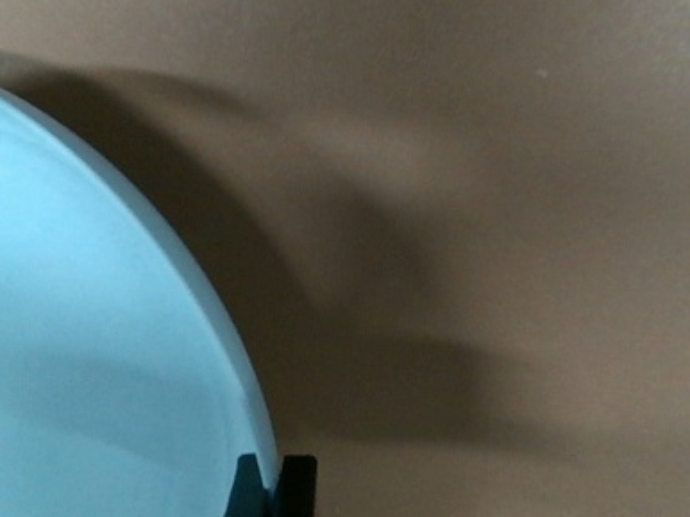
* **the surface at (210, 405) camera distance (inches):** 6.7
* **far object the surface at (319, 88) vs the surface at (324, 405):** surface at (324, 405)
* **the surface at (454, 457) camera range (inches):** 7.5
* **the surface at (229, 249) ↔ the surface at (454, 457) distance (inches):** 3.3
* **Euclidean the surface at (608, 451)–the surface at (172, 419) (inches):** 4.4
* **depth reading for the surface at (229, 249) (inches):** 7.3
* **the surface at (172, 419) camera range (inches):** 7.0
